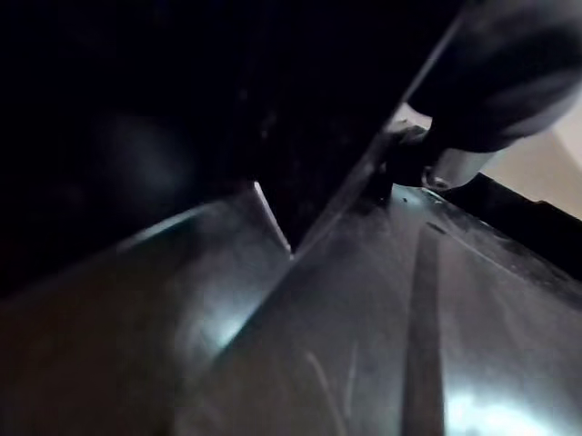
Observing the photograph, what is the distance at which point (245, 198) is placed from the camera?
111 millimetres

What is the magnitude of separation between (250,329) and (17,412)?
0.151ft

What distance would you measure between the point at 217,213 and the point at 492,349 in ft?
0.387

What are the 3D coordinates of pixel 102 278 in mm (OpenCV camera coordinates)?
(-49, 11, 72)

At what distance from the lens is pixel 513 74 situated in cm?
7.7

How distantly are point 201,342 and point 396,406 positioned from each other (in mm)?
54

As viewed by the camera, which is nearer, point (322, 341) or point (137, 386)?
point (137, 386)

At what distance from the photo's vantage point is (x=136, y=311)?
69 mm

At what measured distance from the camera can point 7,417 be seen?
0.157 feet

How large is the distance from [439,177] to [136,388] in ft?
0.437

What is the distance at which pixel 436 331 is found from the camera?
0.105 metres

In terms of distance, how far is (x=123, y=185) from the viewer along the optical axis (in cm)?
7.6

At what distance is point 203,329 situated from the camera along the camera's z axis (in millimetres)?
72

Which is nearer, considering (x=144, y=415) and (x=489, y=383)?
(x=144, y=415)

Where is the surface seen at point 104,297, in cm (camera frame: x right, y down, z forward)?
(-4.6, 1.5, 6.9)

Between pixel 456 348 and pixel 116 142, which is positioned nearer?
pixel 116 142

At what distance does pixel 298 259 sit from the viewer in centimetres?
10.3

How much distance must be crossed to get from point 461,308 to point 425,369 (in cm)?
4.6

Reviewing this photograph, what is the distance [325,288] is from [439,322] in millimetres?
50

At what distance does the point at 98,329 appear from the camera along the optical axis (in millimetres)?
63

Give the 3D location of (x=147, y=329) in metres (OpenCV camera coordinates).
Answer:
(-0.035, 0.022, 0.067)
